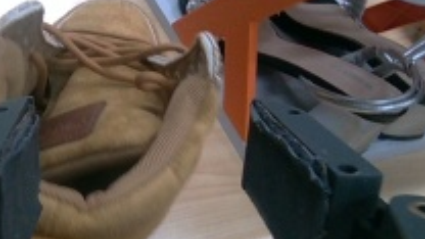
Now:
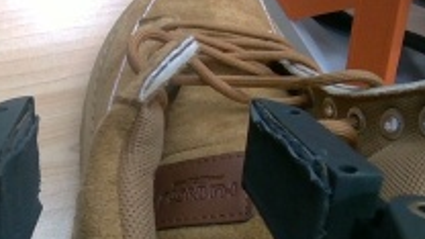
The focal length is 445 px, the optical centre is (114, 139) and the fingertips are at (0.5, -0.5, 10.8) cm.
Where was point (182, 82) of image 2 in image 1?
[70, 67]
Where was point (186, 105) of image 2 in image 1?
[74, 86]
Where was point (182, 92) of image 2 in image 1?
[73, 77]
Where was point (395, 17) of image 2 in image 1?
[248, 38]
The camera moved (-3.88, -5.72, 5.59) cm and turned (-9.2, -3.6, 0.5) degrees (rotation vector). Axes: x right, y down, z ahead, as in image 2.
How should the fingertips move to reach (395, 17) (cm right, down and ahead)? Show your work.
Match in image 1: (248, 38)
Lens distortion: small
Corrected for the turn = (248, 38) rotated by (9.2, 3.6, -0.5) degrees = (286, -45)
Shift in x = 286 - 395 = -109 px
Pixels from centre = 286 - 114 = 172 px
Depth = (focal length * move right - pixels from centre * move ahead) / shift = (445 * (-3.88) - 172 * 5.59) / (-109) = (-1726.6 - 961.48) / (-109) = -2688.08 / (-109) = 24.7 cm
Right of the camera: about 15.8 cm
Down from the camera: about -6.8 cm
Offset = (right, down, depth) - fingertips = (15.8, -6.8, 24.7) - (0.5, -0.5, 10.8) = (15.3, -6.3, 13.9) cm
Would closing now pinch that exact spot? no
